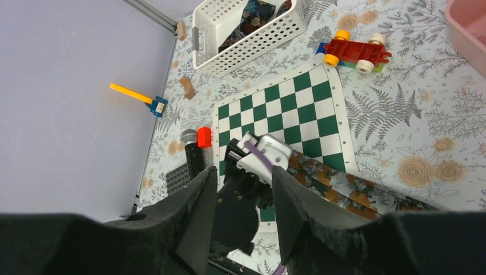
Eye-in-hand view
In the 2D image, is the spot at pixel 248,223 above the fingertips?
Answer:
no
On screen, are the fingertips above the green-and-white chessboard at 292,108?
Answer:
no
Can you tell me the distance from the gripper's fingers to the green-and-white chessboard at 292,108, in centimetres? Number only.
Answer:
39.9
